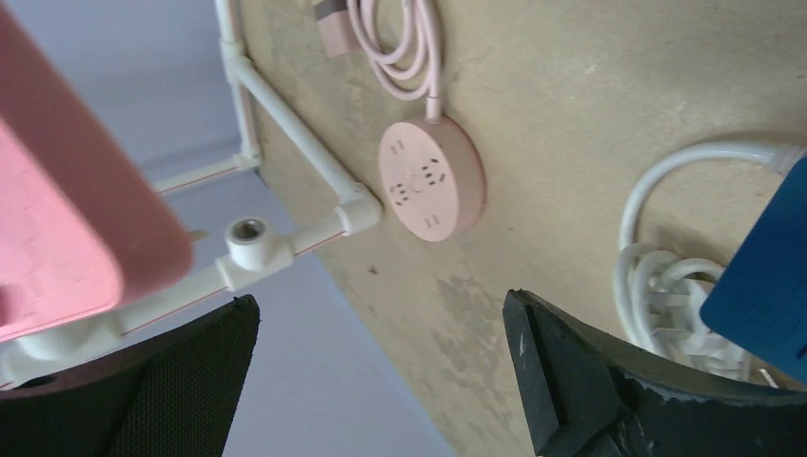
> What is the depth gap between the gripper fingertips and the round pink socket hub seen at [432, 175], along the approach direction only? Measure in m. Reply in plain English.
Counting only the direction the gripper points, the round pink socket hub seen at [432, 175] is ahead of the jaw tips by 0.157 metres.
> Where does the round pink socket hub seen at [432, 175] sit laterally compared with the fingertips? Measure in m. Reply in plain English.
Measured left/right from the fingertips, the round pink socket hub seen at [432, 175] sits 0.026 metres right.
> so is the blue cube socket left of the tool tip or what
Nope.
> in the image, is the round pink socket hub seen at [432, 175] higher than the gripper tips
Yep.
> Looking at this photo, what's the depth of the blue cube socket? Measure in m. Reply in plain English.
In this image, the depth of the blue cube socket is roughly 0.104 metres.
